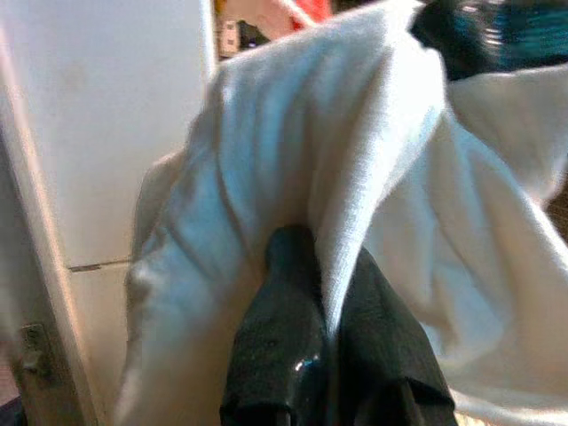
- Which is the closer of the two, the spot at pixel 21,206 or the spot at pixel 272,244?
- The spot at pixel 272,244.
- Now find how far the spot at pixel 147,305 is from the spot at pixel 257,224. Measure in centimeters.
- 3.9 cm.
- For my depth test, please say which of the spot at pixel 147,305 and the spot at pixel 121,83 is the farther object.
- The spot at pixel 121,83.
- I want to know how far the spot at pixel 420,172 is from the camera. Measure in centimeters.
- 9.3 cm.
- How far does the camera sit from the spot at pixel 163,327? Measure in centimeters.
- 9.9 cm.
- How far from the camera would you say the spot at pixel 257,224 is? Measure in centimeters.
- 10.3 cm.
